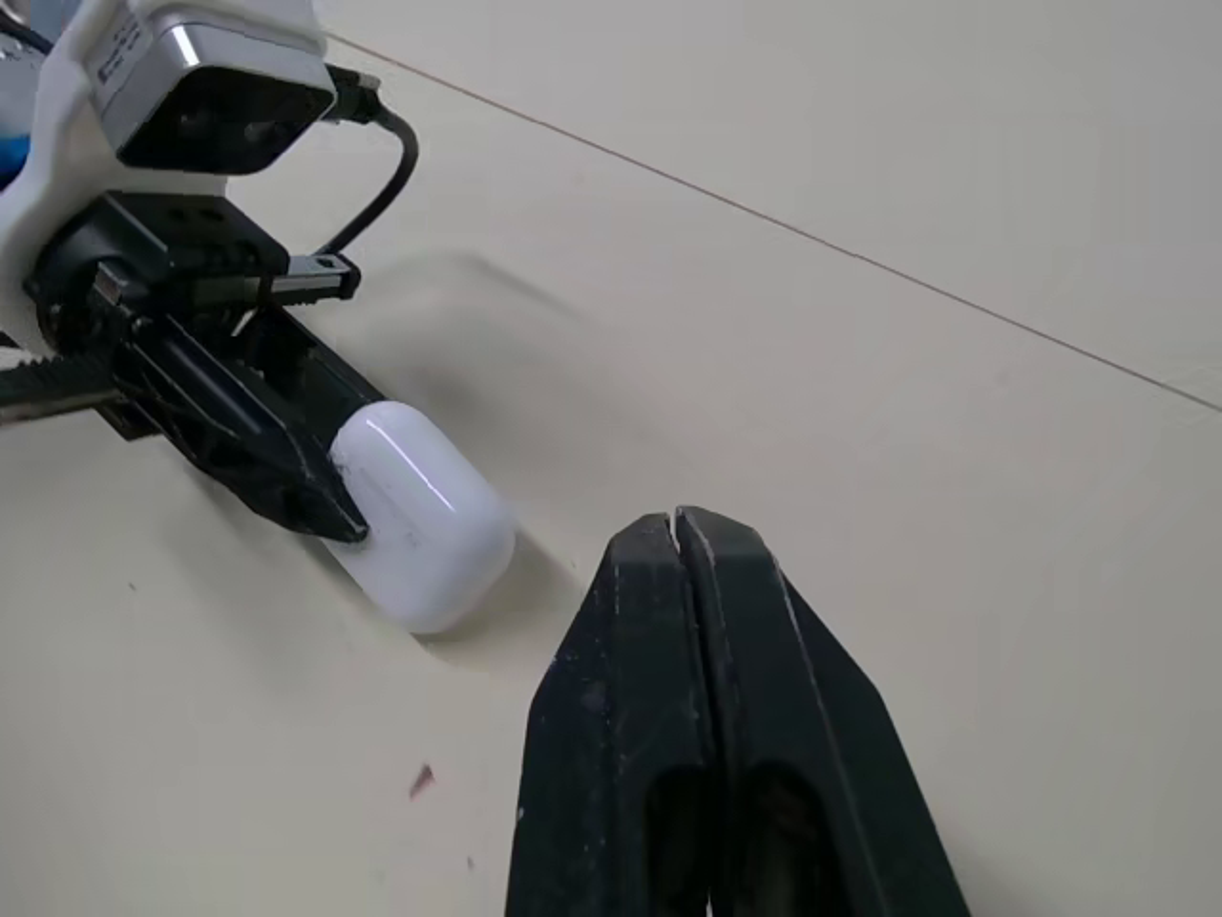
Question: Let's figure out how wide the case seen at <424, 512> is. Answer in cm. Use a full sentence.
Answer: Side to side, the width of the case seen at <424, 512> is about 5.2 cm.

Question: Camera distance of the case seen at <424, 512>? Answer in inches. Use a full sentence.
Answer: The case seen at <424, 512> lies at roughly 6.8 in from the camera.

